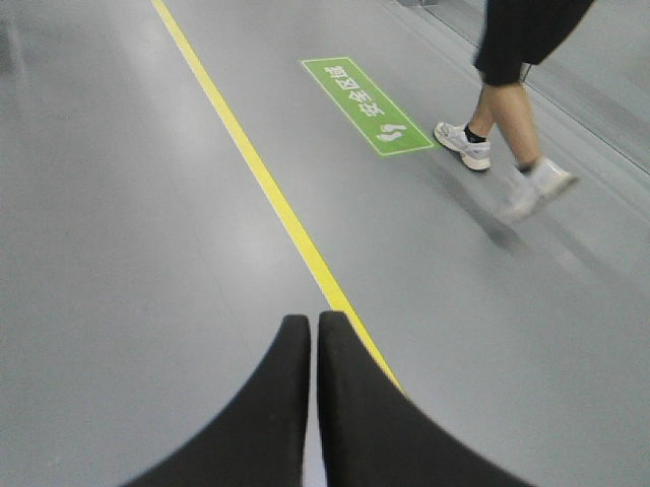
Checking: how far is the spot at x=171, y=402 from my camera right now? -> around 1.10 meters
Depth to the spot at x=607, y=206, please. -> around 1.95 meters
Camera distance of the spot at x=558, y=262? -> around 1.65 meters
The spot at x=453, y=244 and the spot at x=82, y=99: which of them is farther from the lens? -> the spot at x=82, y=99
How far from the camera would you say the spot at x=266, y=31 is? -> around 2.57 meters
